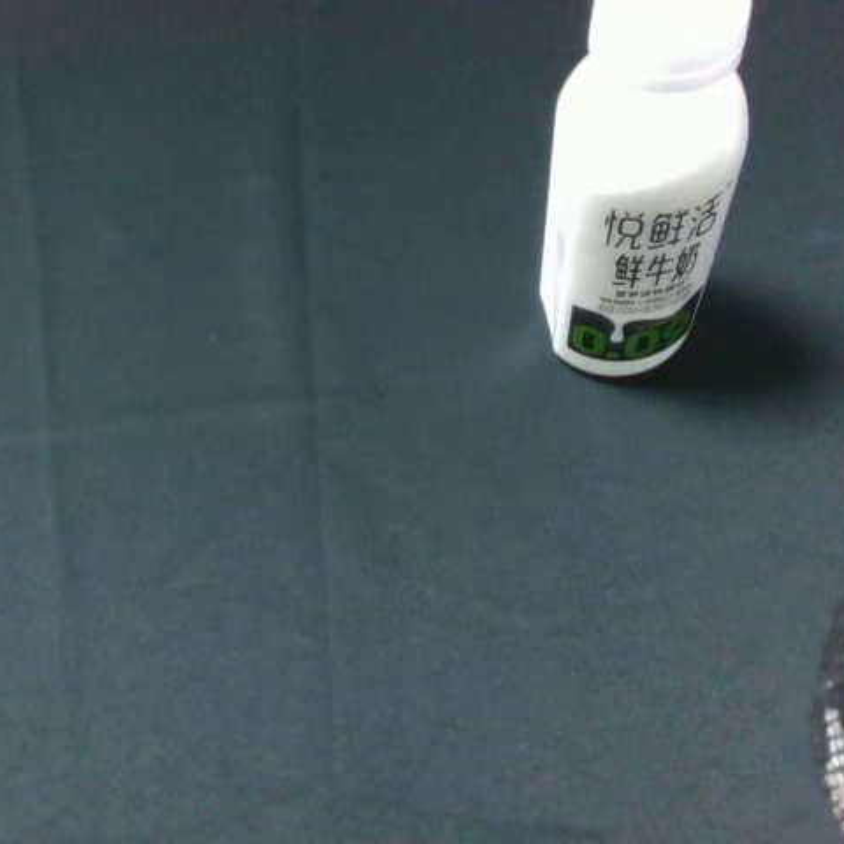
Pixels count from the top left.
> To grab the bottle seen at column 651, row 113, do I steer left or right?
Right
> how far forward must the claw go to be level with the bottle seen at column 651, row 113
20.2 cm
